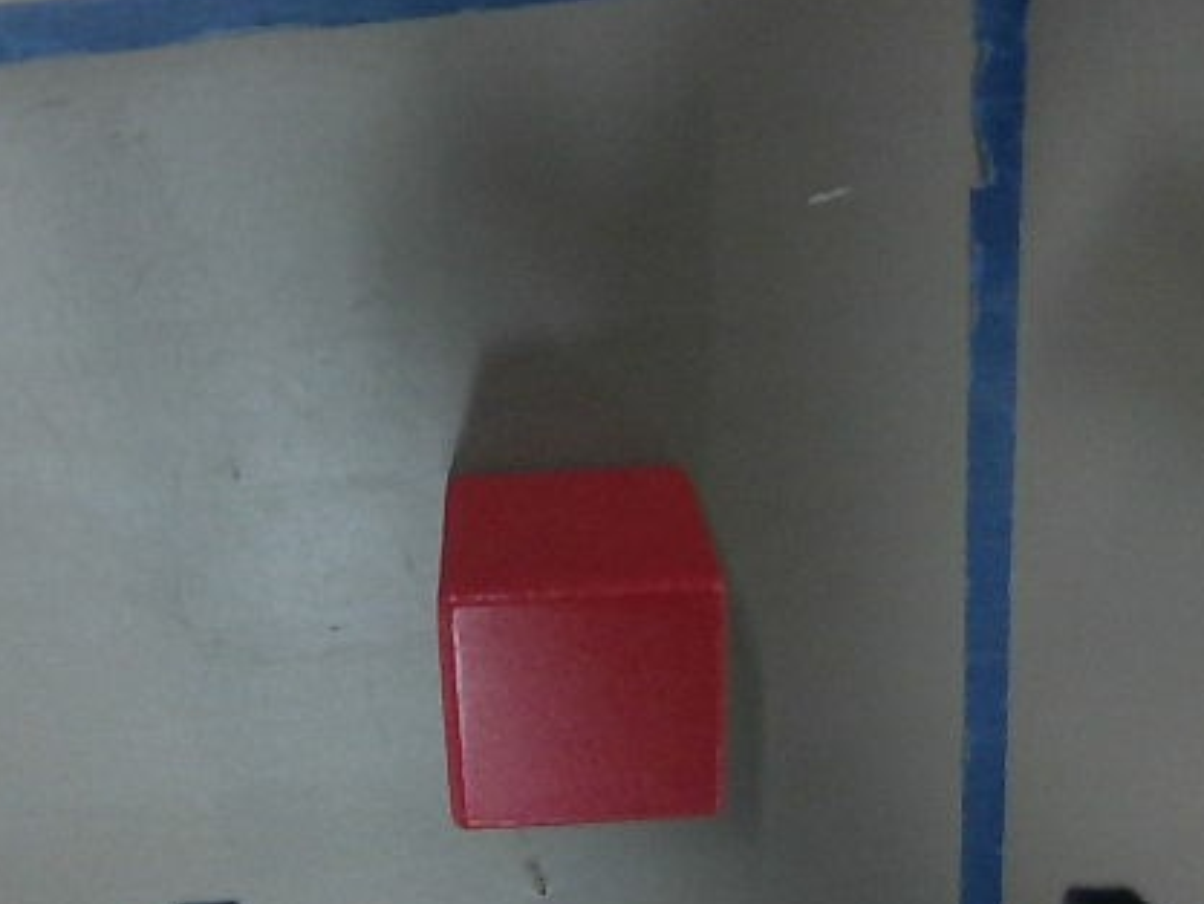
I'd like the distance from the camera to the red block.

22.1 cm

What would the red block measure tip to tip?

6.7 cm

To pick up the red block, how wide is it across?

4.8 cm

